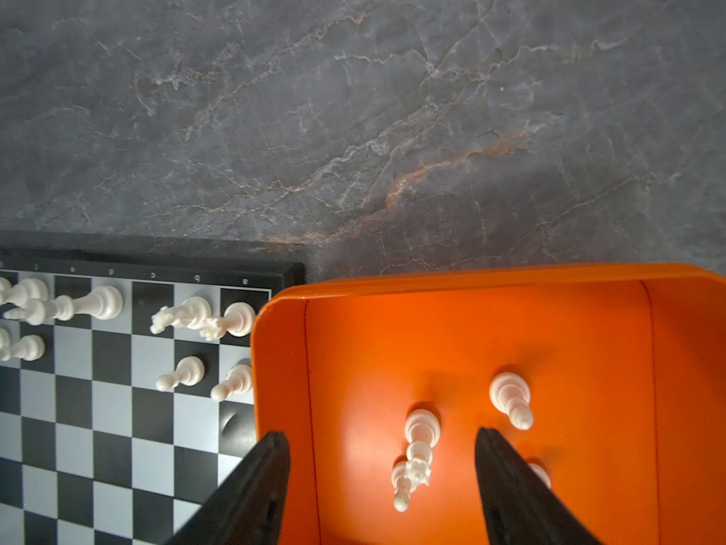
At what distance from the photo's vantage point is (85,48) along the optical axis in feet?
0.73

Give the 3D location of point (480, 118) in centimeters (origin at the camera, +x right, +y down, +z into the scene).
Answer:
(6.4, -7.8, 16.0)

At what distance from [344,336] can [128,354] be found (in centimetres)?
14.1

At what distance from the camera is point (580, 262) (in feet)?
0.50

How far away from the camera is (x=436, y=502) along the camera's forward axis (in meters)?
0.17

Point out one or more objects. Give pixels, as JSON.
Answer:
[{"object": "orange tray", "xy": [520, 278]}]

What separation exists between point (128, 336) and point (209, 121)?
5.44 inches

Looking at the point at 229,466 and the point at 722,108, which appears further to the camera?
the point at 229,466

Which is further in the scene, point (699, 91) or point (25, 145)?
point (25, 145)

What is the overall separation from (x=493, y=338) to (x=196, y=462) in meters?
0.19

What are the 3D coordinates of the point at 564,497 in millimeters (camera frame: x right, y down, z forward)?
(107, 111, 156)

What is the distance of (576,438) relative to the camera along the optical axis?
6.02 inches

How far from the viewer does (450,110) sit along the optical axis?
0.538 ft

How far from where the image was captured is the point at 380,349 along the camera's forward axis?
176mm

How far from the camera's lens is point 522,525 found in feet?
0.21

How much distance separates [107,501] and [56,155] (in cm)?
22.9

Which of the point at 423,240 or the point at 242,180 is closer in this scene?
the point at 423,240

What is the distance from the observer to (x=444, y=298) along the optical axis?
0.543 ft
